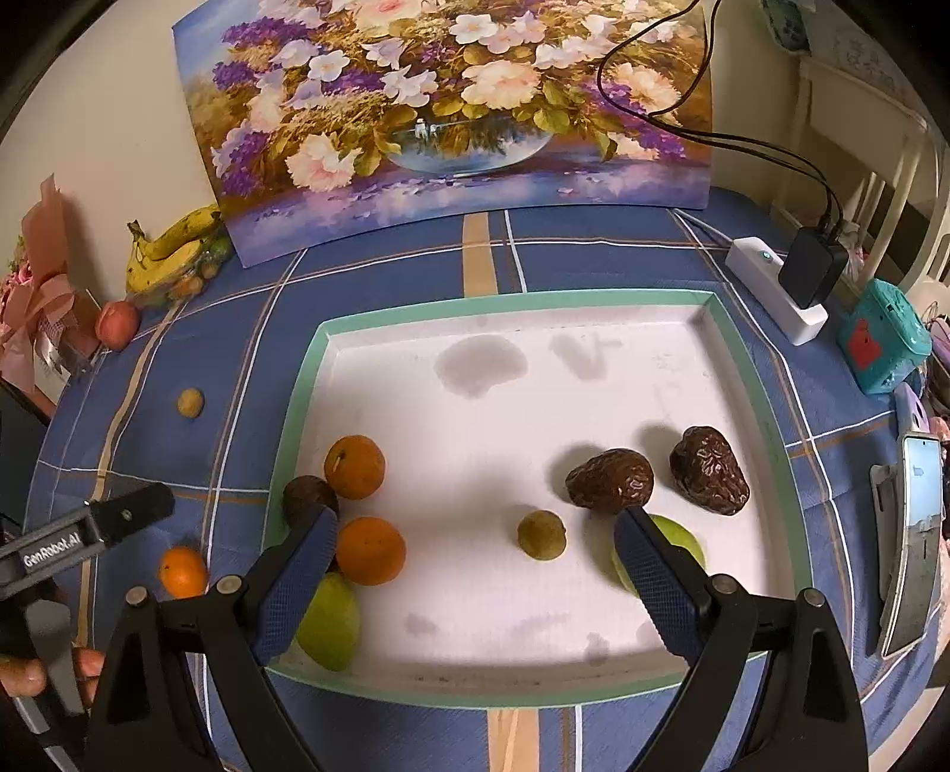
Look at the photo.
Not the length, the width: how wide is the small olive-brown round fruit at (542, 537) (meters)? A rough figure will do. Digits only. 0.02
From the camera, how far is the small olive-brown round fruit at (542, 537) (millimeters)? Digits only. 160
